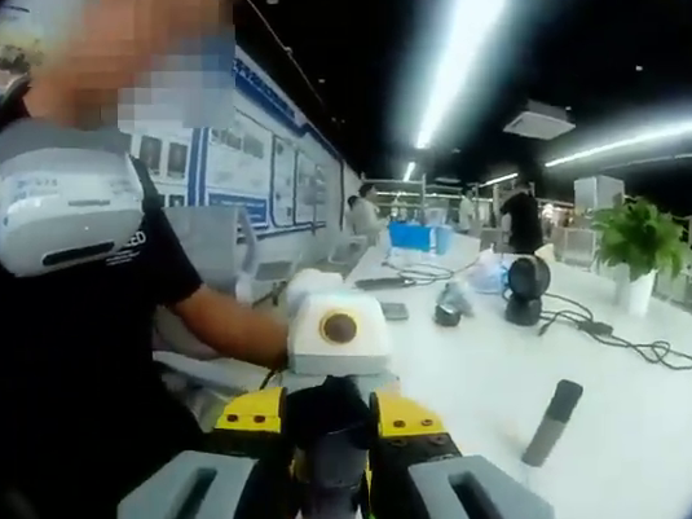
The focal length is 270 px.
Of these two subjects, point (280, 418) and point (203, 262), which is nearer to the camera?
point (280, 418)

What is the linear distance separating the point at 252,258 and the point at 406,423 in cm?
186.0

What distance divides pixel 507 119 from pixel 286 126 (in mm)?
3161

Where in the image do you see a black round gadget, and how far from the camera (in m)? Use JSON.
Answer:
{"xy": [524, 285], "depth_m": 0.455}

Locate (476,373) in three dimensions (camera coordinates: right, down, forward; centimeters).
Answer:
(17.4, 15.1, 31.1)

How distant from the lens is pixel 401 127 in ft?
14.279

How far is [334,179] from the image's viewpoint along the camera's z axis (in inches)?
210.25

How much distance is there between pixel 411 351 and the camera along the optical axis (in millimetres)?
383

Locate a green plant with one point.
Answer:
(635, 245)

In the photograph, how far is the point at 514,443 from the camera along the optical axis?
0.582 feet

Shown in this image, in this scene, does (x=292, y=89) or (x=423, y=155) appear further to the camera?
(x=423, y=155)

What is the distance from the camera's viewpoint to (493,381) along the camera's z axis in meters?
0.288

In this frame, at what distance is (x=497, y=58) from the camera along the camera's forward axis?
196.2 cm

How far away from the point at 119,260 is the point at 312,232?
403.3 centimetres

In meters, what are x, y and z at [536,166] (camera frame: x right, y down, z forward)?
(3.697, -1.804, 4.136)

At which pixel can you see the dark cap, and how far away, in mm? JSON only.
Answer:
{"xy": [330, 440], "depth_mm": 82}

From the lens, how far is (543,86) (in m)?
2.099

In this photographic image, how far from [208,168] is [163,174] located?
47.9 centimetres

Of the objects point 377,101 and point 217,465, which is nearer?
point 217,465

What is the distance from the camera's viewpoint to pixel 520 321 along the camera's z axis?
0.456 meters
